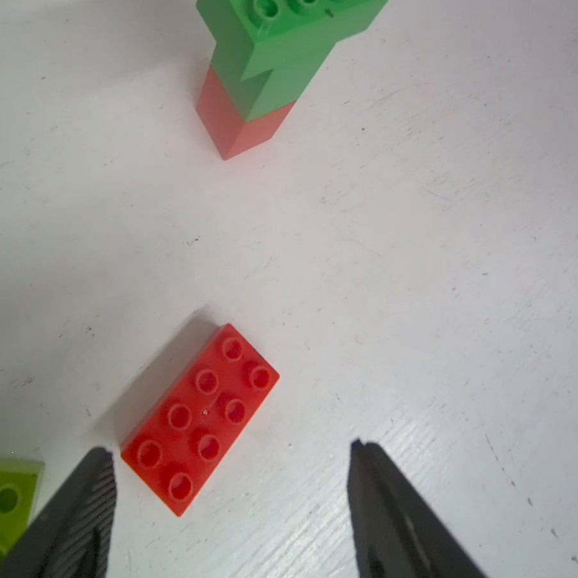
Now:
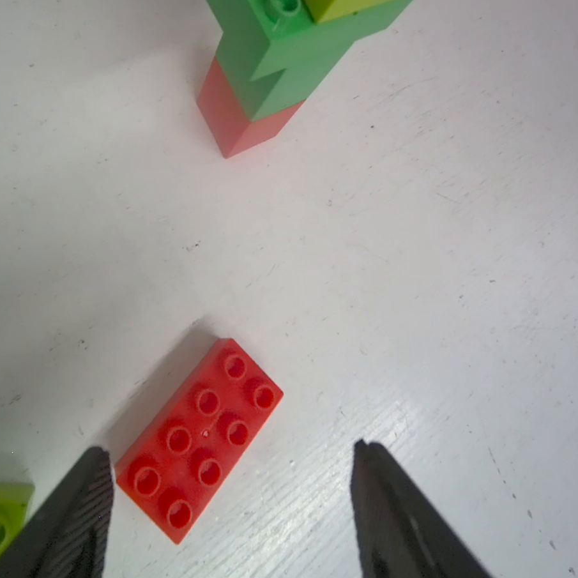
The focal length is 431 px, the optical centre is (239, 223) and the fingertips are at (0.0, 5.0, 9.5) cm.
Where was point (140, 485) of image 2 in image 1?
[143, 458]
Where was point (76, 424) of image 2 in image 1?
[84, 405]
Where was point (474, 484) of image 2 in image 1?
[472, 471]
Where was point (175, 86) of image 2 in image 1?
[176, 94]
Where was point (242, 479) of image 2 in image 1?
[242, 461]
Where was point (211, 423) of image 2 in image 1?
[210, 401]
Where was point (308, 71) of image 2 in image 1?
[294, 72]
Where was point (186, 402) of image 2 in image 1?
[186, 381]
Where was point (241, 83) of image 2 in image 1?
[233, 85]
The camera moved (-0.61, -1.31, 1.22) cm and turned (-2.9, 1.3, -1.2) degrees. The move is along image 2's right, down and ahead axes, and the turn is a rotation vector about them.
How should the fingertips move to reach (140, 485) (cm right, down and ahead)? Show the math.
Match in image 1: (143, 458)
Lens distortion: small
Without the rotation = (143, 458) rotated by (2.9, -1.3, 1.2) degrees = (131, 430)
Parallax in y = 430 - 485 = -55 px
Pixels from centre = 430 - 223 = 207 px
Depth = (focal length * move down - pixels from centre * move ahead) / parallax = (431 * (-1.31) - 207 * 1.22) / (-55) = (-564.61 - 252.54) / (-55) = -817.15 / (-55) = 14.9 cm
Right of the camera: about -3.4 cm
Down from the camera: about 8.5 cm
Offset = (right, down, depth) - fingertips = (-3.4, 8.5, 14.9) - (0.0, 5.0, 9.5) = (-3.4, 3.5, 5.4) cm
Would closing now pinch that exact spot? no
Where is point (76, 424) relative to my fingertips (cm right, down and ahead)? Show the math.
Match in image 1: (84, 405)
Lens distortion: small
Without the rotation = (84, 405) rotated by (2.9, -1.3, 1.2) degrees = (73, 378)
Parallax in y = 378 - 424 = -46 px
Pixels from centre = 378 - 223 = 155 px
Depth = (focal length * move down - pixels from centre * move ahead) / parallax = (431 * (-1.31) - 155 * 1.22) / (-46) = (-564.61 - 189.1) / (-46) = -753.71 / (-46) = 16.4 cm
Right of the camera: about -6.2 cm
Down from the camera: about 7.2 cm
Offset = (right, down, depth) - fingertips = (-6.2, 7.2, 16.4) - (0.0, 5.0, 9.5) = (-6.2, 2.2, 6.9) cm
Would closing now pinch that exact spot? no
